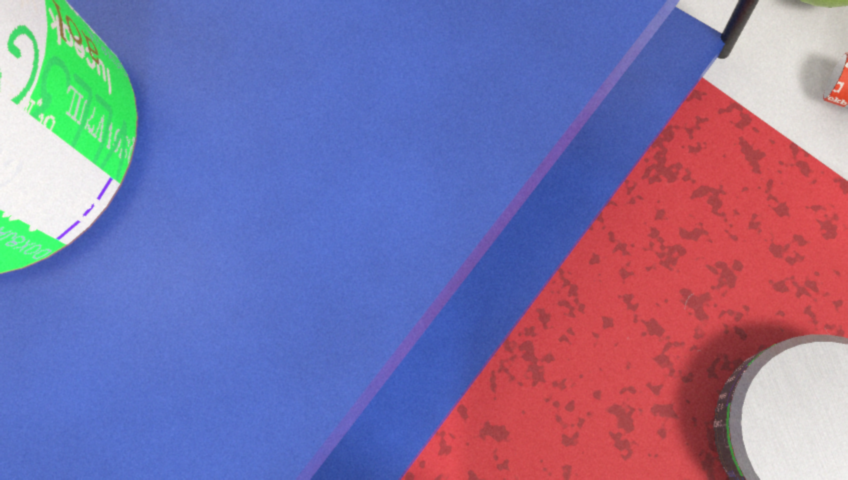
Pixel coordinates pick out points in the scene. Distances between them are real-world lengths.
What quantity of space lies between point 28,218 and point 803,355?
0.311m

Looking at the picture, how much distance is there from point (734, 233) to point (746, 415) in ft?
0.328

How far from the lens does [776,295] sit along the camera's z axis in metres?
0.392

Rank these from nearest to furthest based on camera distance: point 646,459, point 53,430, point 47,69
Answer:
point 47,69
point 53,430
point 646,459

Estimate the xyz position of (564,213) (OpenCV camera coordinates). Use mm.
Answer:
(71, -13, 401)

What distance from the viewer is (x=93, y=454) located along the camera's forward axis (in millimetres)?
189

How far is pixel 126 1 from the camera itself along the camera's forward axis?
224 millimetres

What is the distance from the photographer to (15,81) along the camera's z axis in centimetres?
15.7

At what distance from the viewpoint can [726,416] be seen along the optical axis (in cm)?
35.3

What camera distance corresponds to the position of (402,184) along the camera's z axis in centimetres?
20.1

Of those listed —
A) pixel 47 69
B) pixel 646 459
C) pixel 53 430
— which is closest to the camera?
pixel 47 69

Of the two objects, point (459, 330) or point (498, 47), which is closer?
point (498, 47)

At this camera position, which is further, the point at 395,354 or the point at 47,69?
the point at 395,354

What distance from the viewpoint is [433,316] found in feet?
0.666

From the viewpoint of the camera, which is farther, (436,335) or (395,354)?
(436,335)

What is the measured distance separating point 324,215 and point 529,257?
21.1 centimetres

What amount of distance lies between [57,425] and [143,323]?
31 mm

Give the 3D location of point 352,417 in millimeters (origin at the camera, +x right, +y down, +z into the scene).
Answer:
(-17, 43, 194)

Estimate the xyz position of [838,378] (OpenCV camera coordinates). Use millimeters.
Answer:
(180, 60, 345)

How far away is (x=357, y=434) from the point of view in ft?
1.244

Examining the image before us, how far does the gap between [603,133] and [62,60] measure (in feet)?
0.965

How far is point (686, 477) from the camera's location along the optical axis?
372 millimetres

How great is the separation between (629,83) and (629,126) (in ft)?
0.081
